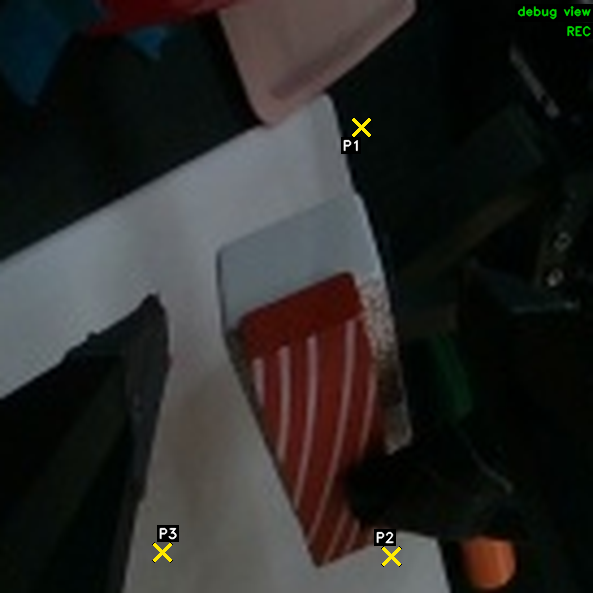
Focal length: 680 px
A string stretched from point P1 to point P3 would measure 0.208 m.
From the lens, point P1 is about 0.383 m away.
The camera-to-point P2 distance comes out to 0.376 m.
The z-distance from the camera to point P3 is 0.259 m.
